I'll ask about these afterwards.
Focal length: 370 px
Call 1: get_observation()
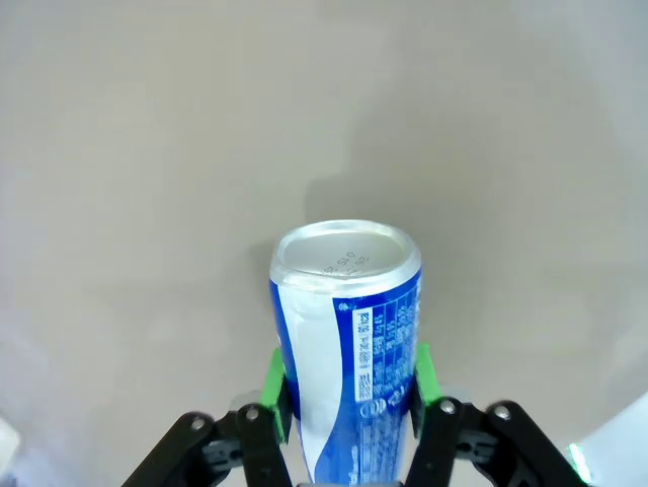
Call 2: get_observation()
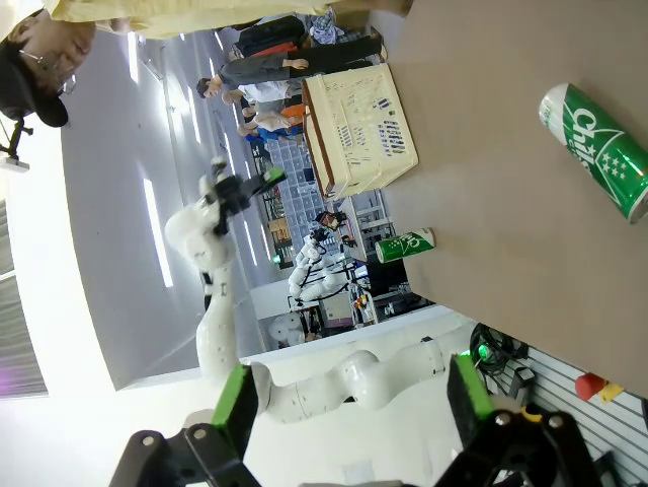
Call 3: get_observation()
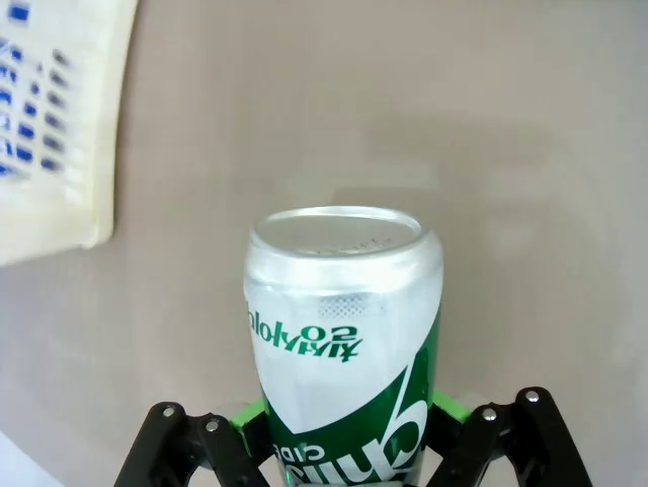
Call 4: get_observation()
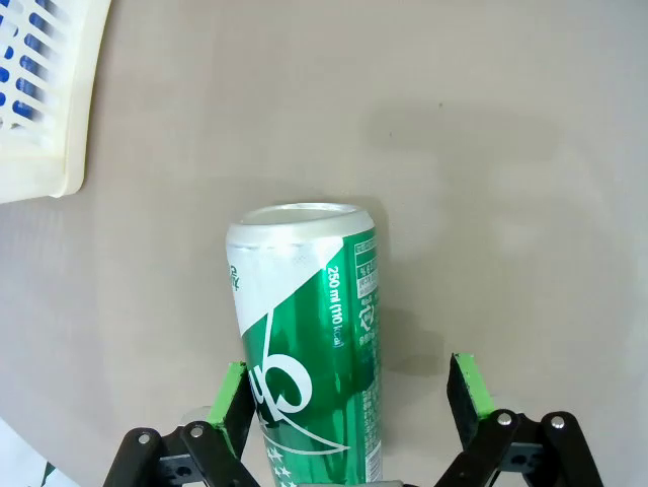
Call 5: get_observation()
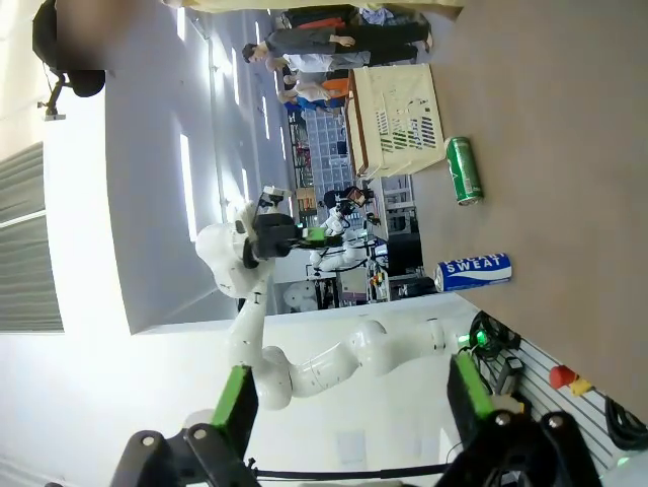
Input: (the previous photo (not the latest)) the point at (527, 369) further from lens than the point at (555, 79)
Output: Yep
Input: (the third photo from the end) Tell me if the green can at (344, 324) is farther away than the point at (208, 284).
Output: Nope
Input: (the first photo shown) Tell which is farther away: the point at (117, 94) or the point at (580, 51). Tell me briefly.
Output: The point at (117, 94) is the more distant one.
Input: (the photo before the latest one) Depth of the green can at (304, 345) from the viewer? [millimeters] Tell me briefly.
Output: Looks like 106 millimeters.
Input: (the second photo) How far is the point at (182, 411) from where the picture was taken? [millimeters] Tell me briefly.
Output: About 2044 millimeters from the camera.
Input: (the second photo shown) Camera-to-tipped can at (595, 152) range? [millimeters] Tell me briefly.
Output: About 215 millimeters from the camera.
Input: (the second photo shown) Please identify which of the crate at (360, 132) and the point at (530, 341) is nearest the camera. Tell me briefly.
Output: The point at (530, 341), by the look of it.
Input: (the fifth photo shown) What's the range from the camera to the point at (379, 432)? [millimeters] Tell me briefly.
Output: About 2219 millimeters from the camera.
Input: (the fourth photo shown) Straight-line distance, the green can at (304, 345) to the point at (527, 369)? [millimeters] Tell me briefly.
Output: approx 96 millimeters
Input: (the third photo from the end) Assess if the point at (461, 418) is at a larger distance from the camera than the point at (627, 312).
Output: Nope
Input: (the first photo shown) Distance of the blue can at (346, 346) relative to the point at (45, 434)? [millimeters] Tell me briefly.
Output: Roughly 391 millimeters in a straight line.
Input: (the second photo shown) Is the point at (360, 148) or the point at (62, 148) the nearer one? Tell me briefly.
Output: Closer: the point at (360, 148)
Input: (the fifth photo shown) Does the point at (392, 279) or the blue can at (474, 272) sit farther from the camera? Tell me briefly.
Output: Probably the point at (392, 279).
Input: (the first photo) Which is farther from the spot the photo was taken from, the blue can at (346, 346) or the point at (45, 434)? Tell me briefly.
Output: The point at (45, 434) is further.
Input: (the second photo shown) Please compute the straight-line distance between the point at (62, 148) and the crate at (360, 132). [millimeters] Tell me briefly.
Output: ~2412 millimeters
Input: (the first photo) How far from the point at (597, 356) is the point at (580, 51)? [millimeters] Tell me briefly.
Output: roughly 156 millimeters
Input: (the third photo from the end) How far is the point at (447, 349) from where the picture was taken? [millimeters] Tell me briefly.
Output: Its depth is about 152 millimeters.
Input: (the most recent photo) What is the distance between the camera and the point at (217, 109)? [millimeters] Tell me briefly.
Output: It's about 4440 millimeters away.
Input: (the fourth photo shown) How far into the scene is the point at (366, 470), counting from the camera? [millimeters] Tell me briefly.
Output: I'd say 123 millimeters.
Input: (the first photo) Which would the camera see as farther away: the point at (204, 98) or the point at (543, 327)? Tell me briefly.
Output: It's the point at (543, 327).
